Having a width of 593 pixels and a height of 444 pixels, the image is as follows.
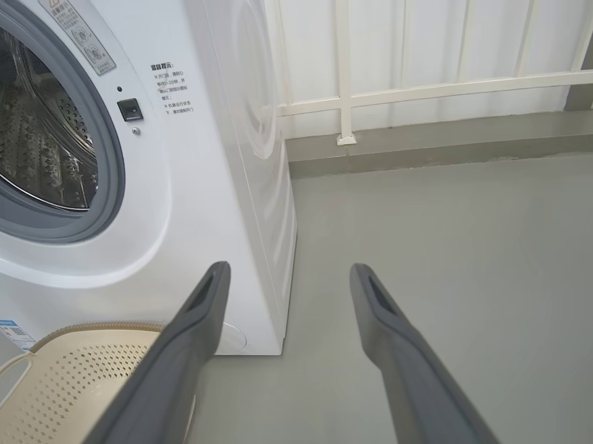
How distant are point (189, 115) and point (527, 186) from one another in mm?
935

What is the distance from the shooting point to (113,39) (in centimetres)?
26.0

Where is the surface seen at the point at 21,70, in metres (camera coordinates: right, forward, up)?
(-0.531, 0.534, 0.295)

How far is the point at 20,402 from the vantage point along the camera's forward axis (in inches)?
16.66

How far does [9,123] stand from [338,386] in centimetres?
75.7

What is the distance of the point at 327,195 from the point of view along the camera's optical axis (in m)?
0.97

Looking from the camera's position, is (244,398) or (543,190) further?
(543,190)

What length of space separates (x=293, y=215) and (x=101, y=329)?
1.541 feet

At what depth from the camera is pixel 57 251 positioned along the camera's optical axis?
1.415 ft

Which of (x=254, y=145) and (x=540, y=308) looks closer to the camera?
(x=254, y=145)

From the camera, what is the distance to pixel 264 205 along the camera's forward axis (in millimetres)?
454

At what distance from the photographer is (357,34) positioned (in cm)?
94.1

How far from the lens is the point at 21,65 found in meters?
0.53

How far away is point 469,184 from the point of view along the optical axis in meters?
0.90

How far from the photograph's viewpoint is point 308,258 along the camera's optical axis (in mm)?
735

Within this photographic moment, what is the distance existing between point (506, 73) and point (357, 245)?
31.71 inches

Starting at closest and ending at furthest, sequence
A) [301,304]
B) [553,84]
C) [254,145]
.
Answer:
[254,145]
[301,304]
[553,84]

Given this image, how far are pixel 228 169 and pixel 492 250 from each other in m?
0.62

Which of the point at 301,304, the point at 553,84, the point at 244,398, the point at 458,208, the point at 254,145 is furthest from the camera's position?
the point at 553,84

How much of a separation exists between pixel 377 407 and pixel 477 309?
0.26 m

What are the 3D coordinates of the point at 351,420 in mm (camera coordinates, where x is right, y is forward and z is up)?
(79, 431, -285)

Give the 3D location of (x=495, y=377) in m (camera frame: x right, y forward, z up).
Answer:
(0.296, 0.454, -0.231)

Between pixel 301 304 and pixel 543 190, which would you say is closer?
pixel 301 304
